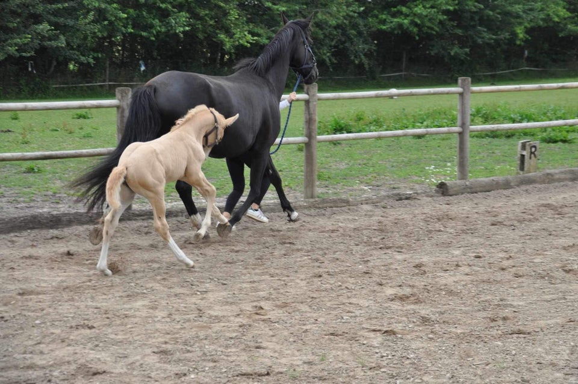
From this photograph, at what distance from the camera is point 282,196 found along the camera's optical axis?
548 inches

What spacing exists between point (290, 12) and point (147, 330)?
179ft

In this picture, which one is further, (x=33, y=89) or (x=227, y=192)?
(x=33, y=89)

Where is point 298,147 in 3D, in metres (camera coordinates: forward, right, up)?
(23.27, 0.17, 0.77)

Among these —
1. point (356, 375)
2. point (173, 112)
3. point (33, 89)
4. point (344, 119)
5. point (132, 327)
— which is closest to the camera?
point (356, 375)

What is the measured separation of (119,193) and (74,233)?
2.85 m

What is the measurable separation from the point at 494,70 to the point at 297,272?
64859 mm

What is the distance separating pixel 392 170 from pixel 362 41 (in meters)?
47.6

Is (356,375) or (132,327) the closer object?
(356,375)

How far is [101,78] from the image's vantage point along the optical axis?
175ft

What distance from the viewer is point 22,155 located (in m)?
12.7

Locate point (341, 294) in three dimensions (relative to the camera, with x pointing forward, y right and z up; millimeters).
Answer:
(9016, 353, -688)

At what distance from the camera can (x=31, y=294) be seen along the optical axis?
28.9 feet

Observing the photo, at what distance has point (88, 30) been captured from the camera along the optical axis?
4997cm

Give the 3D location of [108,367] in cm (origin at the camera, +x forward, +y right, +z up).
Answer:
(652, -88, -85)

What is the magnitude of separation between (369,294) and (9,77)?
41.9m

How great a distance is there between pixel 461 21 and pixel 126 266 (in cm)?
6355

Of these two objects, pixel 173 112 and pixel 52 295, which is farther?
pixel 173 112

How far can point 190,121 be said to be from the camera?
425 inches

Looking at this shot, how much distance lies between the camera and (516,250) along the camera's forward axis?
11.4 meters

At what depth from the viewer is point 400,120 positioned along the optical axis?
2577cm

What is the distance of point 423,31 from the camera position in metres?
69.1

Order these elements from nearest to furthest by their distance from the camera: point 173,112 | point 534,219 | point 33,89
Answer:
point 173,112 → point 534,219 → point 33,89
